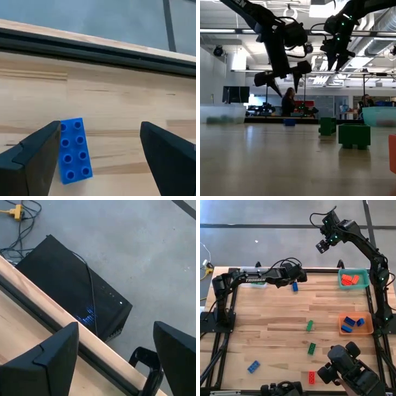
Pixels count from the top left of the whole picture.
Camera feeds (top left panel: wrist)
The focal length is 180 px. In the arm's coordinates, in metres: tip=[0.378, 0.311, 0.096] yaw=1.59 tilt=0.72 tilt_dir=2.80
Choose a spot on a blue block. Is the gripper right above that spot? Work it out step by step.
Blue block: at (74, 150)
Where the gripper would land: (73, 141)
Offset right in the image ≈ 0.002 m
Offset up in the image ≈ -0.009 m
Image right, in the arm's axes = (cos(yaw), sin(yaw)) = (cos(1.59), sin(1.59)) = (-0.019, 1.000)
Image up, in the arm's axes = (-sin(yaw), cos(yaw)) = (-1.000, -0.019)
Move = offset right × image right + offset up × image up = 0.002 × (-0.019, 1.000) + (-0.009) × (-1.000, -0.019) = (0.009, 0.002) m
Target = tip + move = (0.378, 0.311) + (0.009, 0.002) = (0.387, 0.313) m
Distance to move = √(0.009² + 0.002²) = 0.009 m
Lined up (within 0.02 m)? 0.009 < 0.02, so yes
